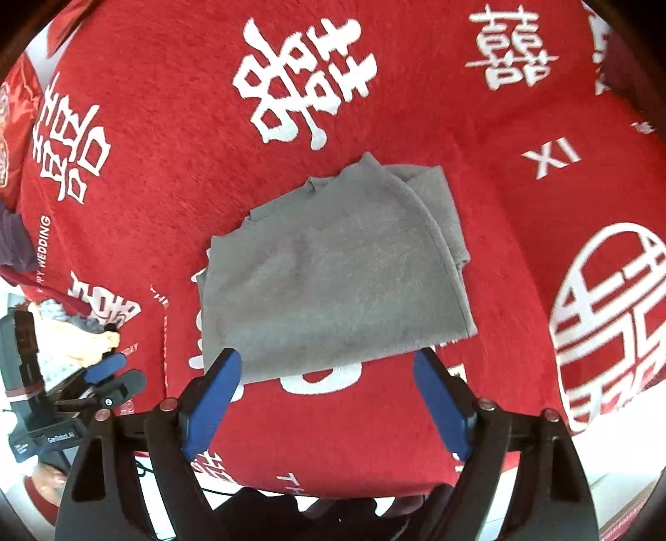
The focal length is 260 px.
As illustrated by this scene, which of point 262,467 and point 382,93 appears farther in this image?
point 262,467

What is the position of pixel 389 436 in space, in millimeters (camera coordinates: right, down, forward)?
(76, 185, 265)

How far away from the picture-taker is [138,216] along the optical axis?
37.9 centimetres

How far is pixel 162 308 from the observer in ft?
2.007

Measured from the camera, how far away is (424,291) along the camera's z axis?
10.52 inches

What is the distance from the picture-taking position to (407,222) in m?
0.298

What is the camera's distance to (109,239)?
416 millimetres

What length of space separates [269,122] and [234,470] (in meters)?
0.591

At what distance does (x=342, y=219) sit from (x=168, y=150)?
11.60 inches

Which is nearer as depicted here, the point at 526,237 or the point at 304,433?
the point at 526,237

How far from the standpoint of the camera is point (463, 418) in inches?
2.62

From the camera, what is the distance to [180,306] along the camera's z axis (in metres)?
0.545

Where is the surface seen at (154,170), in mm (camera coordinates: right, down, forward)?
(-283, -186, 321)

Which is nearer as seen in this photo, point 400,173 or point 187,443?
point 187,443

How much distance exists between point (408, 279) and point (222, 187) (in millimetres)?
314

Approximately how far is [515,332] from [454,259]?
0.116 m

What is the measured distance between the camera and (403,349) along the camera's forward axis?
0.902ft

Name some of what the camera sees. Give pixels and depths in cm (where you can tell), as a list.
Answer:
- pale floor (604, 450)
- small grey garment (333, 282): 32.3 cm
- dark purple cloth (12, 241)
- red blanket (167, 166): 32.0 cm
